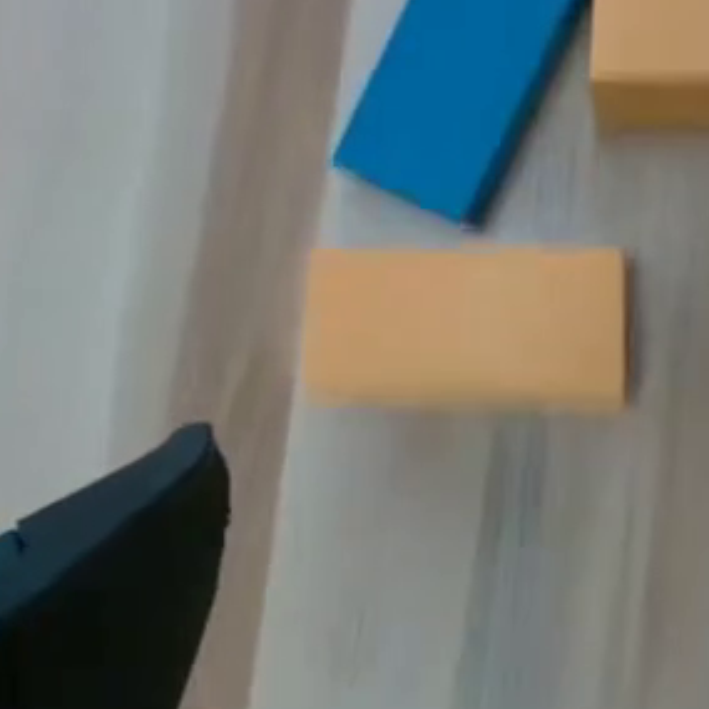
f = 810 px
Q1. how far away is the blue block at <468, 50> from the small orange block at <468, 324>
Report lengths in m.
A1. 0.050

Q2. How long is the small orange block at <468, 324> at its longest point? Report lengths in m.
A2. 0.058

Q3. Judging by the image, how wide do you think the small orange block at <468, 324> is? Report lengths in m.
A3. 0.029

